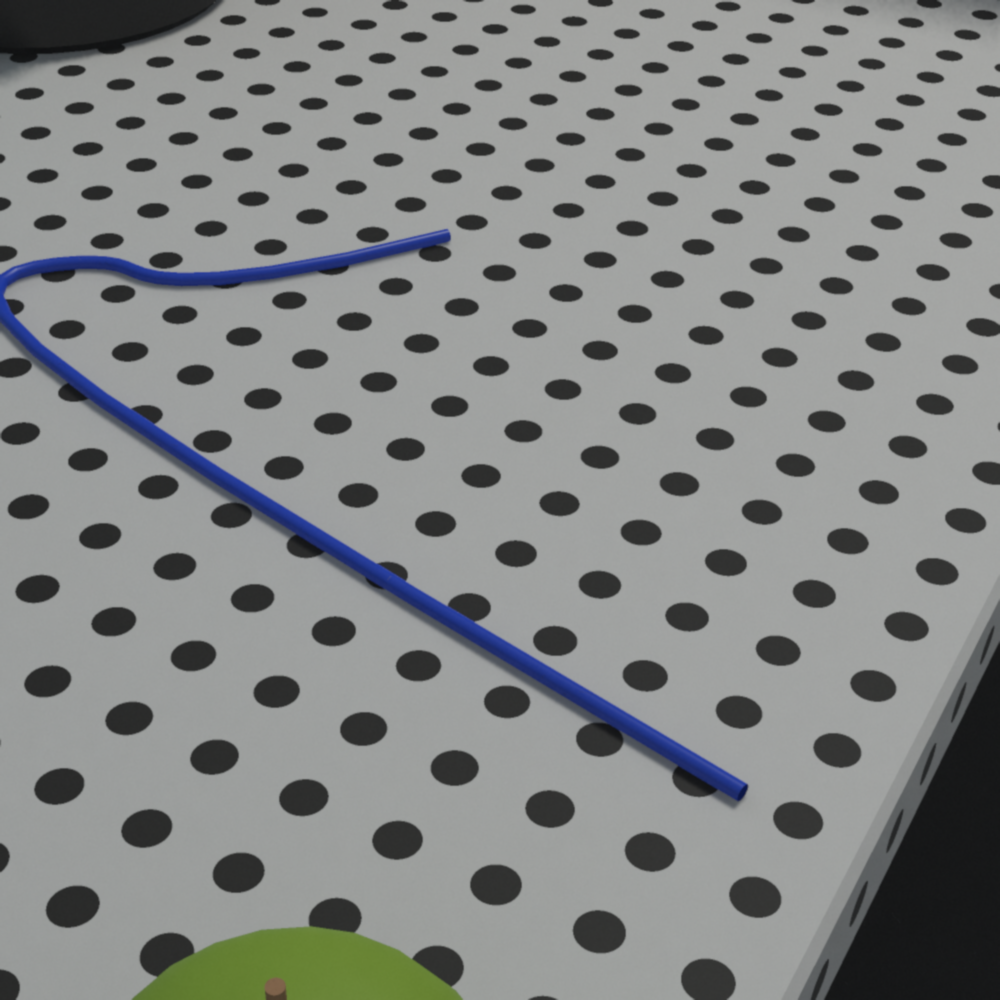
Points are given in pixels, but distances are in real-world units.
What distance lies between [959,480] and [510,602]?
112mm

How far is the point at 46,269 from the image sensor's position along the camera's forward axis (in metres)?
0.46

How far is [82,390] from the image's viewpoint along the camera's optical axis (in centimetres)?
41.3

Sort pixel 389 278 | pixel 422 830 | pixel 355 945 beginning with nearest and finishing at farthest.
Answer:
1. pixel 355 945
2. pixel 422 830
3. pixel 389 278

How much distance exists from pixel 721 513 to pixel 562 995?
13.3 cm

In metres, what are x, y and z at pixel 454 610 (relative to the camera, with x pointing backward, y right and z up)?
(-0.352, -0.009, -0.022)

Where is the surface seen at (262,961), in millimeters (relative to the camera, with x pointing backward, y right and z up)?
(-222, -30, -59)

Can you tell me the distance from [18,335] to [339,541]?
11.7 centimetres

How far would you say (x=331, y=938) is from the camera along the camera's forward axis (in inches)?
9.01

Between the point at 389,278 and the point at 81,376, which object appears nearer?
the point at 81,376

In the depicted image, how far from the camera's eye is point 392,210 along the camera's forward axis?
490mm

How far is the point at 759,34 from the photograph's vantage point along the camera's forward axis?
1.940 ft

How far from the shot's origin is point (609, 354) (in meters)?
0.43

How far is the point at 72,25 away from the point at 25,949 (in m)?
0.36

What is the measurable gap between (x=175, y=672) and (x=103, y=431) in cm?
8.5

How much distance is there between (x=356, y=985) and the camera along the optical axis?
219mm

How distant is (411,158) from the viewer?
0.52 meters

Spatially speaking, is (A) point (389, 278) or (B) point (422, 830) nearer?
(B) point (422, 830)

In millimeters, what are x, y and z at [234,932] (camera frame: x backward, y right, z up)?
(-292, -45, -73)

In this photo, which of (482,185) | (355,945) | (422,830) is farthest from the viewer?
(482,185)

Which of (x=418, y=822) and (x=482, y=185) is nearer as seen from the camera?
(x=418, y=822)

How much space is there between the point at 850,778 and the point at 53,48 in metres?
0.38

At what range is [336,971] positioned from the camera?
0.22 metres
